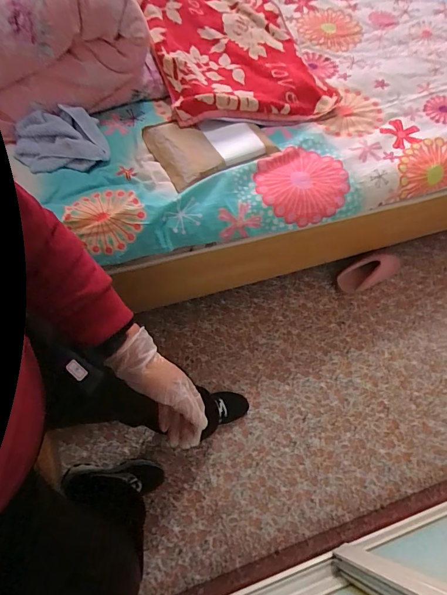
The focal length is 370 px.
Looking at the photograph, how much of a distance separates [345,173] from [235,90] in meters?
0.34

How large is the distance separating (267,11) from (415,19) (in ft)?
1.52

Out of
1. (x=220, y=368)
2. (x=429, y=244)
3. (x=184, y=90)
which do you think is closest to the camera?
(x=184, y=90)

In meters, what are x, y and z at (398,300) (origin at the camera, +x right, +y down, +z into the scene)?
(0.585, 0.011, 1.250)

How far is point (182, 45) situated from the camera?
3.155 feet

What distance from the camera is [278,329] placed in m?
1.19

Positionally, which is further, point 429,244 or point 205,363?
point 429,244

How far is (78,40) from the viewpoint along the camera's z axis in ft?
2.48

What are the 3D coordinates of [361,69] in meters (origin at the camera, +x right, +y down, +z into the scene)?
(0.372, -0.613, 1.006)

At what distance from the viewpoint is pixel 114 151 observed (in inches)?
32.17

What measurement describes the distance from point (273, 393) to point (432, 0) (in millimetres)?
1316

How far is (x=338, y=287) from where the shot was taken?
124.8cm

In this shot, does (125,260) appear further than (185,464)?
No

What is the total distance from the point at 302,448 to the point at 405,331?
506mm

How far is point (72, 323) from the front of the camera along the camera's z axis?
42.3cm

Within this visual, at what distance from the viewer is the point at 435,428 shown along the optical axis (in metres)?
1.07

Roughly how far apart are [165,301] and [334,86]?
733mm

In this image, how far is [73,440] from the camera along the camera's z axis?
997 millimetres

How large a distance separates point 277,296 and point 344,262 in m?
0.25

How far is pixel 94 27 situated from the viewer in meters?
0.74

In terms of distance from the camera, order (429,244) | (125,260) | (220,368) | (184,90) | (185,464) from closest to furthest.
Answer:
(125,260) → (184,90) → (185,464) → (220,368) → (429,244)

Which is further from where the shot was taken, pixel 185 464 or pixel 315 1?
pixel 315 1

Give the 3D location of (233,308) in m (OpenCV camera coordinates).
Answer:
(0.033, 0.035, 1.207)
